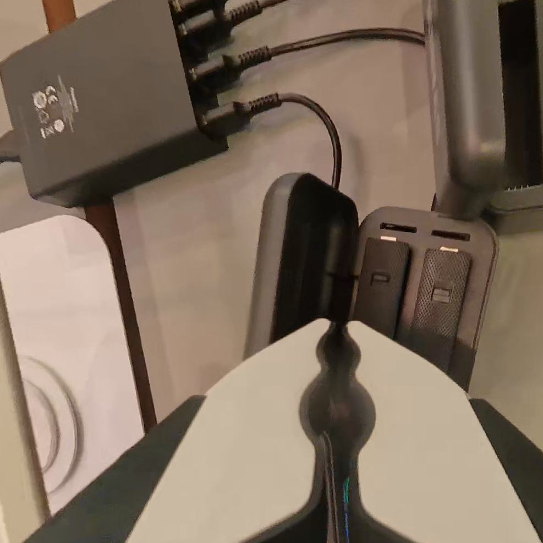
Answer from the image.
By how much does the camera's distance to point (316, 132) exceed its distance to point (244, 500)?
Answer: Approx. 15.3 cm.
Estimate how far point (248, 21) lies from point (244, 500) in the physical scene.
Answer: Approx. 22.8 cm.
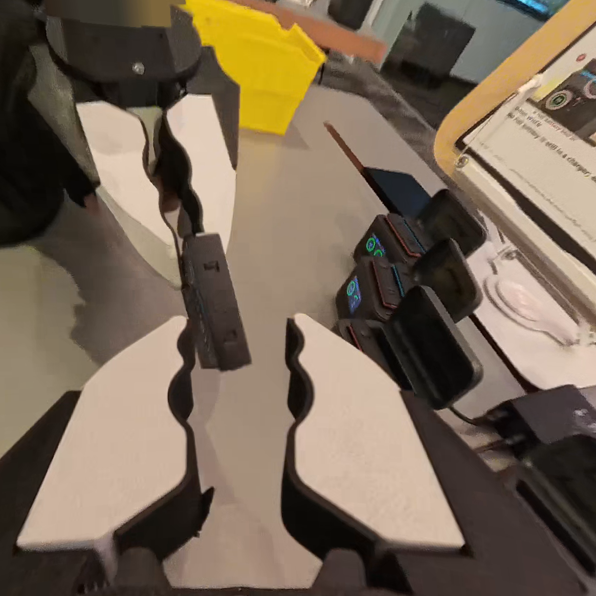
By how much does the camera's distance to point (297, 99) exceed its distance to point (119, 331)?
Answer: Approx. 29.5 cm.
Estimate how far point (119, 331) lies from point (470, 44) in the physical scene.
Answer: Approx. 555.9 cm.
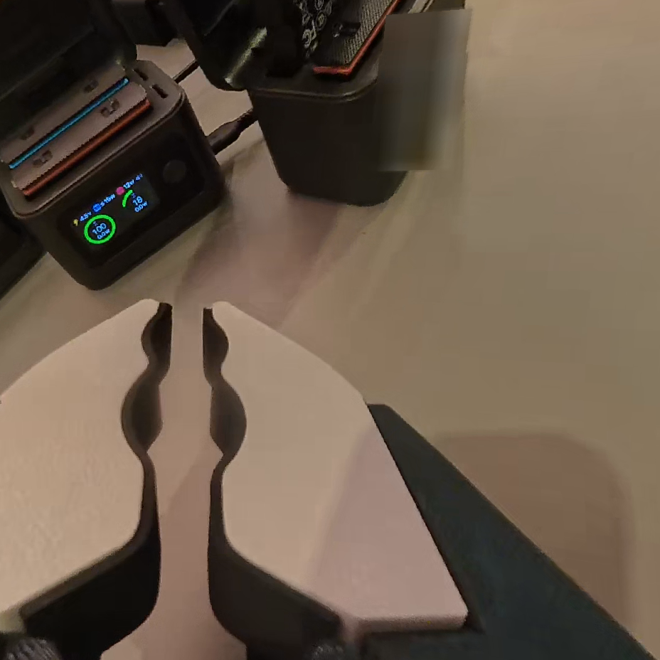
Estimate how far point (281, 294) lies from point (223, 328) in the physical scene.
Answer: Approx. 9.5 cm.
